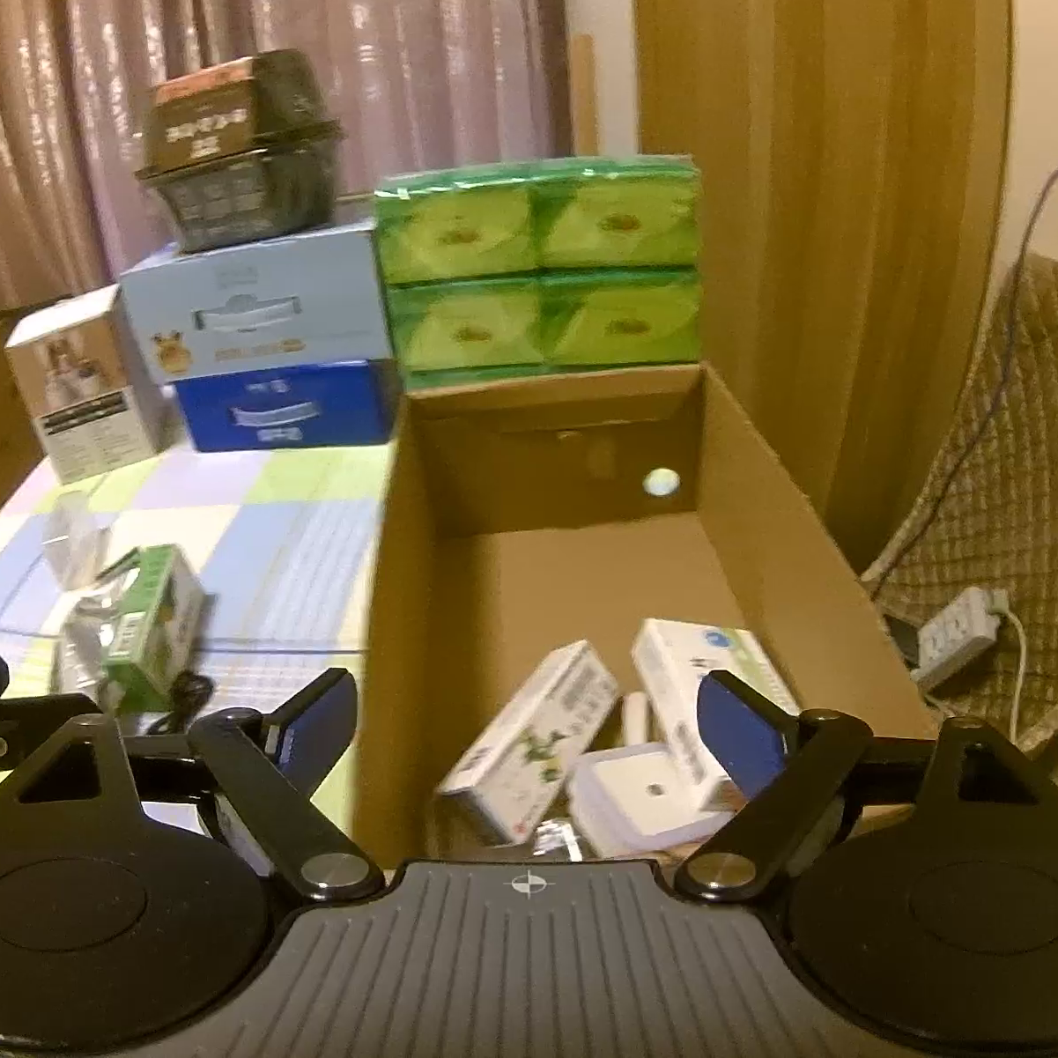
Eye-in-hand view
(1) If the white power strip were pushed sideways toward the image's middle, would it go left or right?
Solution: Left
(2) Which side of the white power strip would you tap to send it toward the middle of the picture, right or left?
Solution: Right
